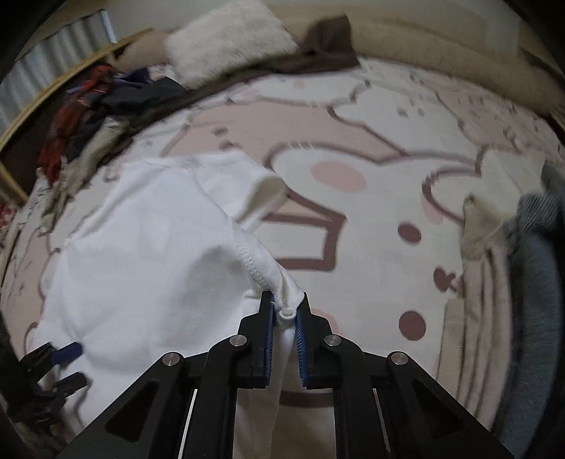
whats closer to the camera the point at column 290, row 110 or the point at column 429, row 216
The point at column 429, row 216.

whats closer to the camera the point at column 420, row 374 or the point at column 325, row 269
The point at column 420, row 374.

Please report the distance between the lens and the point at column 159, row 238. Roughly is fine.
21 cm.

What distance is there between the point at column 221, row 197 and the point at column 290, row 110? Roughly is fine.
21 cm.

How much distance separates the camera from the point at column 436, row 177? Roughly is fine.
21 cm.

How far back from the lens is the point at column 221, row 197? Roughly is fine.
22 cm.

